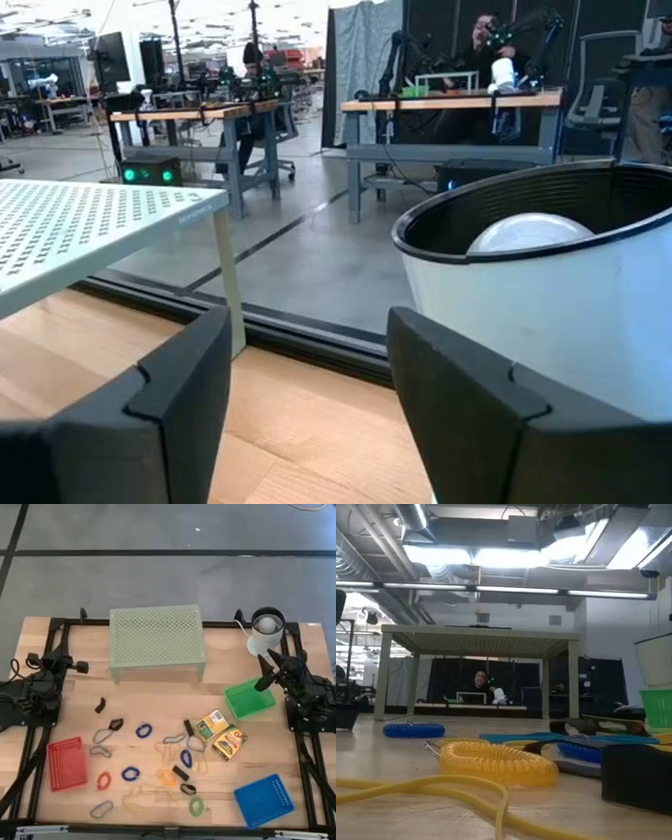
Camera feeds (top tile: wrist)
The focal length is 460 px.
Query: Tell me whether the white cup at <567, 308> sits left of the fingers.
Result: nope
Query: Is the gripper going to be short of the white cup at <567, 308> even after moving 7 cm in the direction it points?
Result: nope
